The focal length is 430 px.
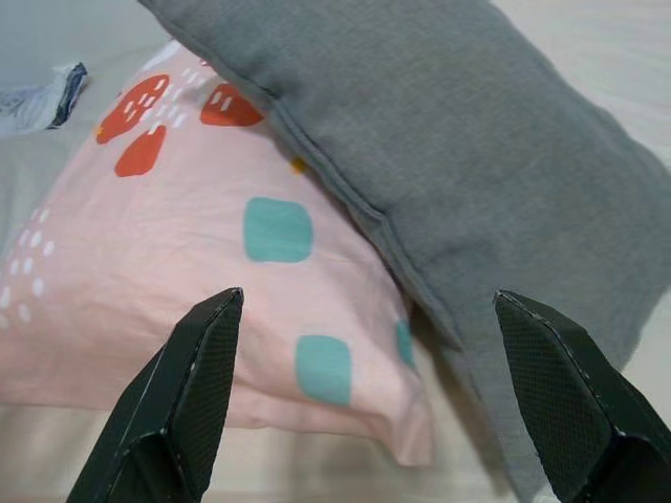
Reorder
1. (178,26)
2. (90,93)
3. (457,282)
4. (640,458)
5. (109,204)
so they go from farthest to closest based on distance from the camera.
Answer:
(90,93), (109,204), (178,26), (457,282), (640,458)

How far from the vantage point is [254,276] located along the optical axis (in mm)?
273

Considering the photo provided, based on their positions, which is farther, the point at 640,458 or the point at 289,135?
the point at 289,135

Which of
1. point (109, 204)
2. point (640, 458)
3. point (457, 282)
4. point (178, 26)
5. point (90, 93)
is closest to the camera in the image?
point (640, 458)

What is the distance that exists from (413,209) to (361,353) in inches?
3.54

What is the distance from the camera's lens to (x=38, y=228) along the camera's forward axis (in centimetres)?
34.1

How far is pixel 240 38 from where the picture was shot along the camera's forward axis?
0.266 m

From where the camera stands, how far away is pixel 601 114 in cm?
30.5

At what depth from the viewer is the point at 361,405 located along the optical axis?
244 mm

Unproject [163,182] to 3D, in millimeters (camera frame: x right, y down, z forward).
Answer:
(-131, -49, 321)

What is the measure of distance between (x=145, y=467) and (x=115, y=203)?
299 mm

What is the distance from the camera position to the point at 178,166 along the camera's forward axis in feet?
1.075

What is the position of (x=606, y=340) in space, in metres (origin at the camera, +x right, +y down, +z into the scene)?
(0.155, 0.053, 0.244)

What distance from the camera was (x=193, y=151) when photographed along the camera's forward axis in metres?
0.334

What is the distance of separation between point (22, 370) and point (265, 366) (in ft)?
0.781

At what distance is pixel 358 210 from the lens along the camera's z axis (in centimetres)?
26.8

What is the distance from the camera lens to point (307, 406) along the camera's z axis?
0.963 ft

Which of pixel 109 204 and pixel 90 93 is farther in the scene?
pixel 90 93

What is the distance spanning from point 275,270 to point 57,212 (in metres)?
0.203

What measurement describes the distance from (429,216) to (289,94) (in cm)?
11.4

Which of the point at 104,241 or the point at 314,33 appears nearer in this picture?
the point at 314,33

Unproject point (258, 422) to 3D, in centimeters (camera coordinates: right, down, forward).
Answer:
(-5.6, 12.6, 30.7)

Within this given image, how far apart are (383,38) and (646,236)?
0.698ft
